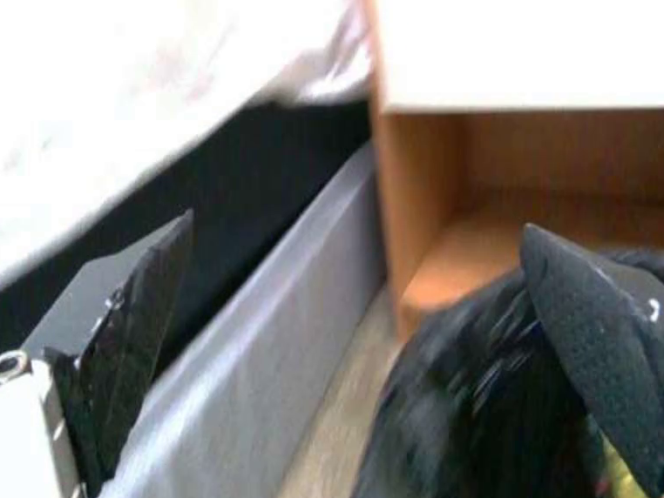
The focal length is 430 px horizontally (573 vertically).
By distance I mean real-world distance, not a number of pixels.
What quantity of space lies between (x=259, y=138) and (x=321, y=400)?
261 mm

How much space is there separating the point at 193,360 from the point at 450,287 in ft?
1.217

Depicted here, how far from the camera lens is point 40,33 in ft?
0.765

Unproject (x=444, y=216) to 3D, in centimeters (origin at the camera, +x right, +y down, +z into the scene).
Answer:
(18.7, -4.1, 70.7)

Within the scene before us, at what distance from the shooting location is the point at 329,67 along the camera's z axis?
19.87 inches

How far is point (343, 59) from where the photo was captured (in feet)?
1.687

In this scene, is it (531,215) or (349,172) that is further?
(531,215)

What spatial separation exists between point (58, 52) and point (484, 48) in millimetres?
357

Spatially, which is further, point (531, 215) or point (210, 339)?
point (531, 215)

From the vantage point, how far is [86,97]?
26.1 cm

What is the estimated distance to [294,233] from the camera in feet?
1.646

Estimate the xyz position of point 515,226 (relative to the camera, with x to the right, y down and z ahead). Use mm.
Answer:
(289, -27, 673)

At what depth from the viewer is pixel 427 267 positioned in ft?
2.093

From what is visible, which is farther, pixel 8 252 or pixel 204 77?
pixel 204 77

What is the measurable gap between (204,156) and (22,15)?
7.06 inches

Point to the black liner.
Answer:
[480,421]

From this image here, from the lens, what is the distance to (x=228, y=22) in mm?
332

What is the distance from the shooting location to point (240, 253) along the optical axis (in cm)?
45.2
